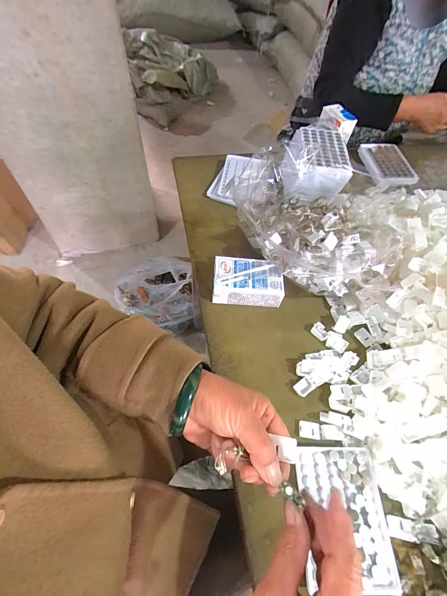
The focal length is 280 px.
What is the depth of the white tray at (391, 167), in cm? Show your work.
Edge pixels: (360, 145), (418, 181)
True span ~ 15.5 cm
Span in pixels = sqrt((418 - 360)**2 + (181 - 145)**2) = 68 px
Depth = focal length * true span / span in pixels = 280 * 15.5 / 68 = 63.8 cm
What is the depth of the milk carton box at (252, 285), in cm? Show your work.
Edge pixels: (212, 280), (284, 285)
True span ~ 11.2 cm
Span in pixels = sqrt((284 - 212)**2 + (285 - 280)**2) = 72 px
Depth = focal length * true span / span in pixels = 280 * 11.2 / 72 = 43.6 cm
